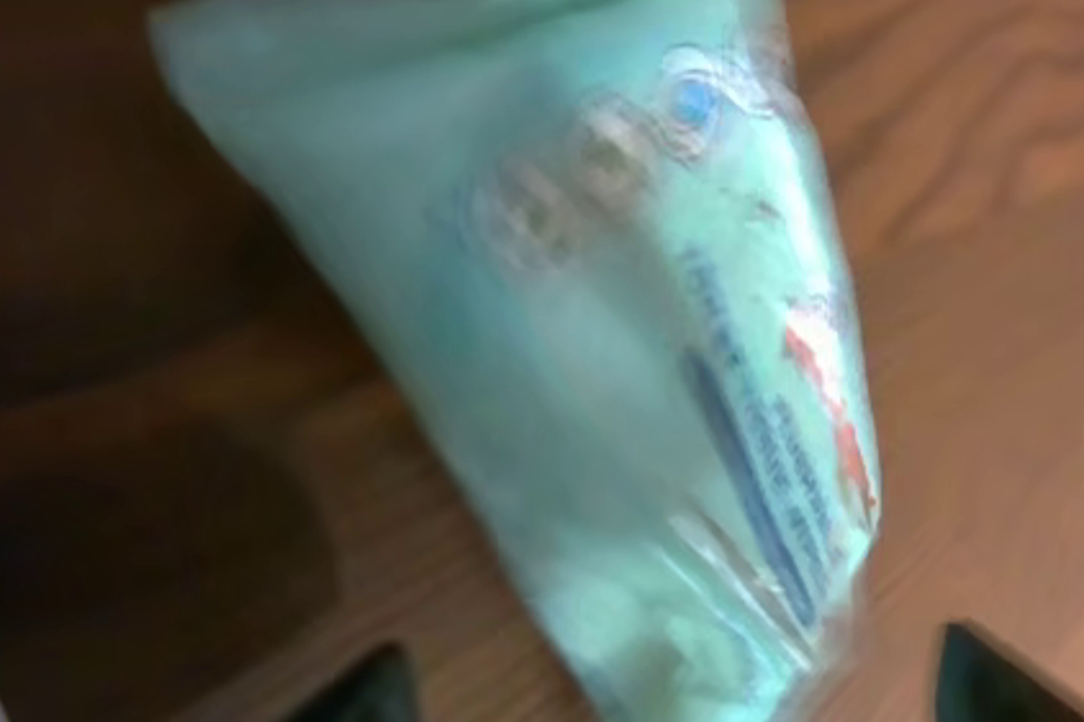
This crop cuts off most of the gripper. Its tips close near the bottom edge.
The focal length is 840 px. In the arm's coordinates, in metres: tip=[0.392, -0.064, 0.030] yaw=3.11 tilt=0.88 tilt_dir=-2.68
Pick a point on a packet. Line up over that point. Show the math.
Packet: at (643, 253)
Spot straight below the gripper: (455, 626)
Error right in the picture ≈ 0.003 m
Error up in the picture ≈ 0.052 m
Picture right, in the arm's axes = (cos(yaw), sin(yaw)) = (cos(3.11), sin(3.11)) = (-1.000, 0.032)
Picture up, in the arm's axes = (-sin(yaw), cos(yaw)) = (-0.032, -1.000)
Move = error right * picture right + error up * picture up = 0.003 * (-1.000, 0.032) + 0.052 * (-0.032, -1.000) = (-0.005, -0.052) m
Target = tip + move = (0.392, -0.064) + (-0.005, -0.052) = (0.387, -0.116) m
Distance to move = sqrt((-0.005)^2 + (-0.052)^2) = 0.052 m
Already lined up (within 0.02 m)? 0.052 >= 0.02, so no
